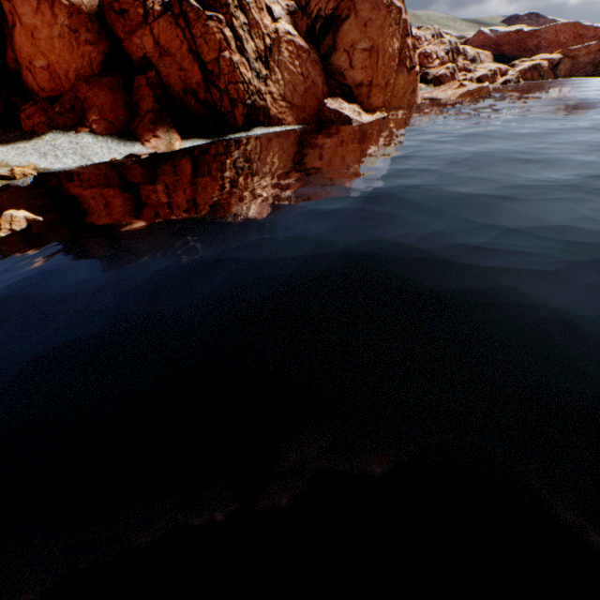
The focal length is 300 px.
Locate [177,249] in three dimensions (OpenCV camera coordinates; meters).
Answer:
(-5.71, -2.34, 14.01)

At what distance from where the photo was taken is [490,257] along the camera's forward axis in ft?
39.4

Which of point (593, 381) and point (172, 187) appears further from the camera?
point (172, 187)

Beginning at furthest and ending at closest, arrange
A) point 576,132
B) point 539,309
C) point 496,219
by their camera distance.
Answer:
point 576,132
point 496,219
point 539,309

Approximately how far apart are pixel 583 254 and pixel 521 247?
6.82 ft

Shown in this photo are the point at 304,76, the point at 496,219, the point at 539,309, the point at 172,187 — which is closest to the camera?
the point at 539,309

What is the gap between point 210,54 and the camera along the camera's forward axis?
34156mm

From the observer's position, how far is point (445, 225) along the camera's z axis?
14.5 metres

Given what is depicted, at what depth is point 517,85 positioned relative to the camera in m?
68.4

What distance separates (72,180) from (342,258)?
2544 cm

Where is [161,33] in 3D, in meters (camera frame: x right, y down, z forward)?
(-15.14, -29.20, 32.84)

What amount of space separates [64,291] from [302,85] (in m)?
41.1

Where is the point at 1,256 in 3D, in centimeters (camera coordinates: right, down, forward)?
(-1450, -212, 1457)

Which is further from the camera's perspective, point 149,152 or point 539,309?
point 149,152

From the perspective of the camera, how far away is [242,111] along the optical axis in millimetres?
37000

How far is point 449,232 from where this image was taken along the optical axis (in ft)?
45.7

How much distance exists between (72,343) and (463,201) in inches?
753

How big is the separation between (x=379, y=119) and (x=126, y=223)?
3798 centimetres

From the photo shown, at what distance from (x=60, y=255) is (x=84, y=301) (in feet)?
16.6

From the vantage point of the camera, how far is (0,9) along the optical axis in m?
32.6

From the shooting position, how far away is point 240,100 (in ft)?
120

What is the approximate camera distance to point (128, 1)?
32406mm

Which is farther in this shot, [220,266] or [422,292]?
[220,266]
